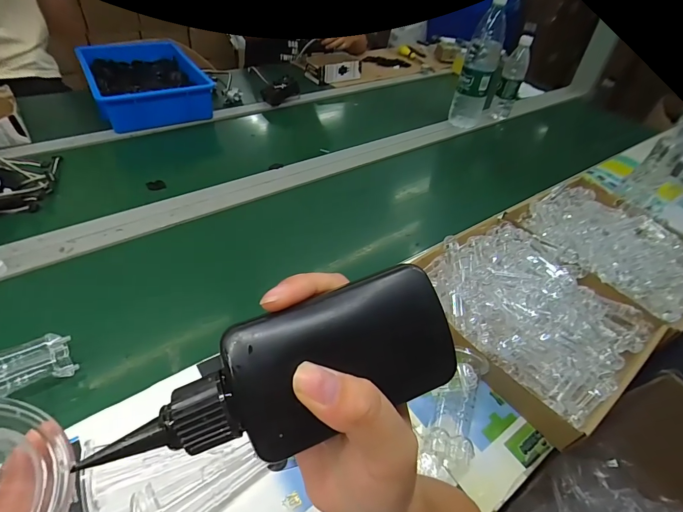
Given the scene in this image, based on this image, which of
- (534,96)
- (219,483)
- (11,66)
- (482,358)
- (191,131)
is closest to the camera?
(219,483)

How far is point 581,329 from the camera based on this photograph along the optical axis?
19.25 inches

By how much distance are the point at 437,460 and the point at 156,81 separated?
4.006 feet

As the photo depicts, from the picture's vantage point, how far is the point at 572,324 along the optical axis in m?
0.49

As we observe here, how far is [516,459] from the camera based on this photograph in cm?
44.7

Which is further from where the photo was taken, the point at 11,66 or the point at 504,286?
the point at 11,66

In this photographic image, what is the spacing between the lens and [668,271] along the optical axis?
0.68 metres

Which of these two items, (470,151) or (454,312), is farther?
(470,151)

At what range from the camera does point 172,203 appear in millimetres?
738

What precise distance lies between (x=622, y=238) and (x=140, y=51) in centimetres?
136.0

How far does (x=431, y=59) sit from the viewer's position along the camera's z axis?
5.373 feet

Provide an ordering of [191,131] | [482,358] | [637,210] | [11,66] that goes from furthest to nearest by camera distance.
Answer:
[11,66] > [191,131] > [637,210] > [482,358]

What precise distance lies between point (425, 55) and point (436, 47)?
0.208ft

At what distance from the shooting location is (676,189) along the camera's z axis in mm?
998

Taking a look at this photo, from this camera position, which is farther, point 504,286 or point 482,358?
point 504,286

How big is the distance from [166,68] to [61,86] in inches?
12.60

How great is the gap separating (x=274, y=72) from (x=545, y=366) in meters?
1.34

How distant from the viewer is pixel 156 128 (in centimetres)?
92.8

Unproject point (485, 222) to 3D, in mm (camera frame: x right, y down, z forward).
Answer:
(265, -61, 690)

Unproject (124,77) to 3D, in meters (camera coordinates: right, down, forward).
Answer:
(-0.635, -0.522, 1.098)

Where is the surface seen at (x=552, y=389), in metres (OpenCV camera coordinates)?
(0.263, 0.167, 0.469)

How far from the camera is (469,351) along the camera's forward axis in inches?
19.13

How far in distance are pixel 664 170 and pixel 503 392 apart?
64.8 cm
